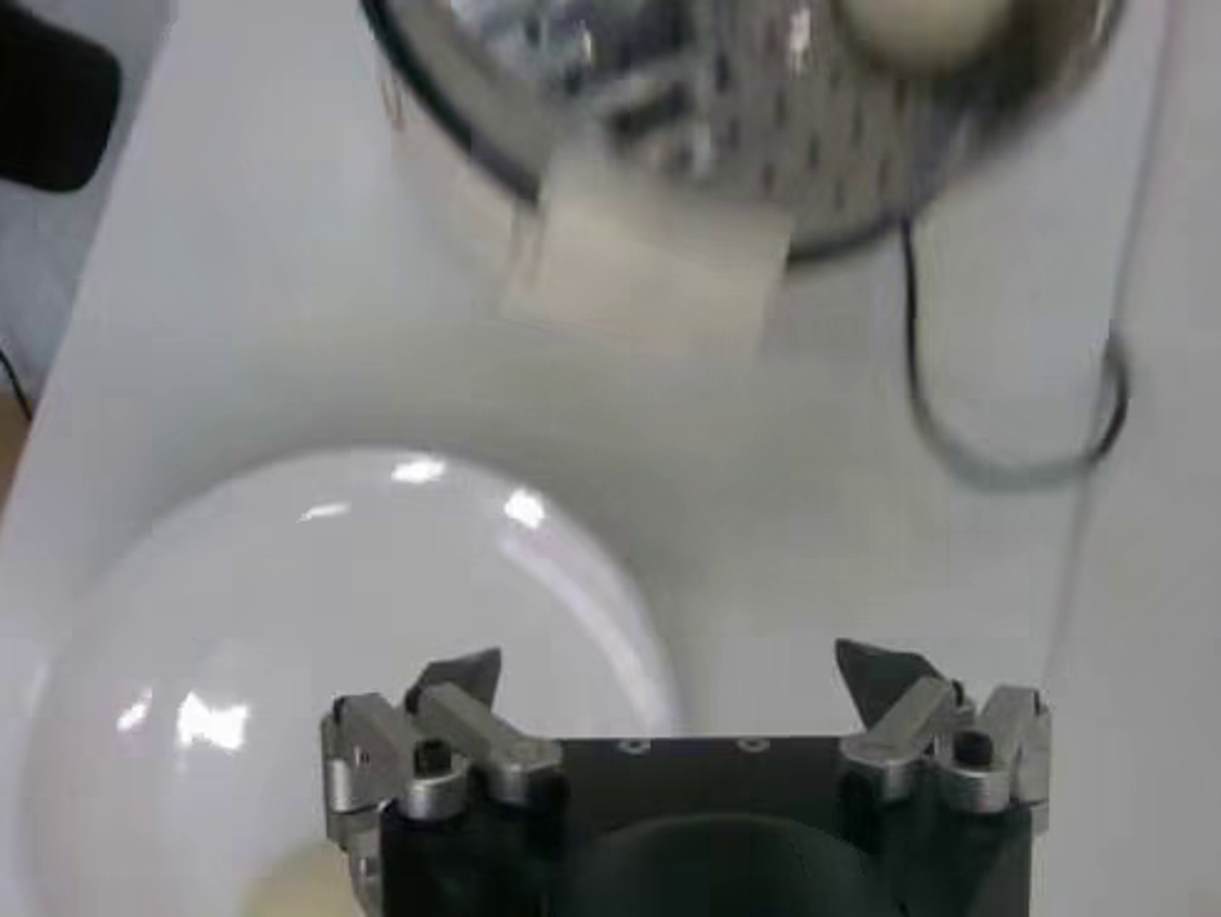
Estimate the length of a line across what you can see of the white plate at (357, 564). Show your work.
Real size ≈ 28.9 cm
Opposite edges: (23, 787), (595, 545)
Size in pixels = √((595 − 23)² + (787 − 545)²) = 621 px
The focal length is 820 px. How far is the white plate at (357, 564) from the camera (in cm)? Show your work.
Distance from the camera = focal length × real size ÷ size in pixels = 820 × 28.9 ÷ 621 = 38.2 cm
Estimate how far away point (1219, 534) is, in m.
0.54
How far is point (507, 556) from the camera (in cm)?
43.2
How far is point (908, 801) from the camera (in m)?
0.15
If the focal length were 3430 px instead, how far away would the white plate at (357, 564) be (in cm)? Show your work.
Distance from the camera = focal length × real size ÷ size in pixels = 3430 × 28.9 ÷ 621 = 159.6 cm
